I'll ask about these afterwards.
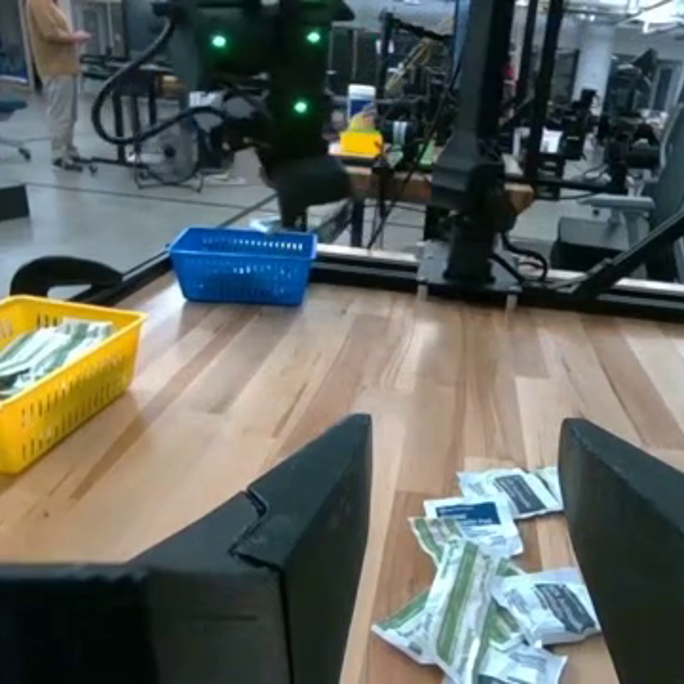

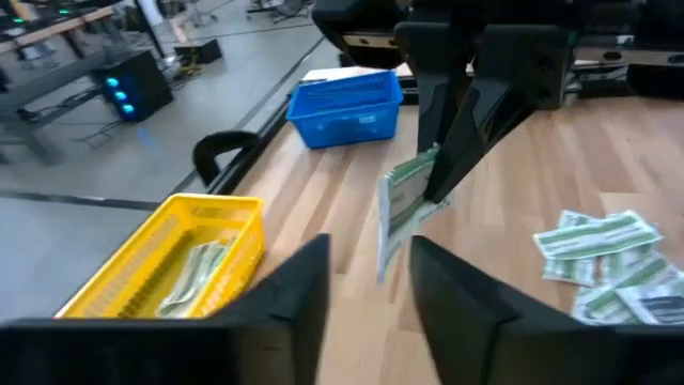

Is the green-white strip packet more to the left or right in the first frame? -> right
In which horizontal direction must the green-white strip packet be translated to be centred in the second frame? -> left
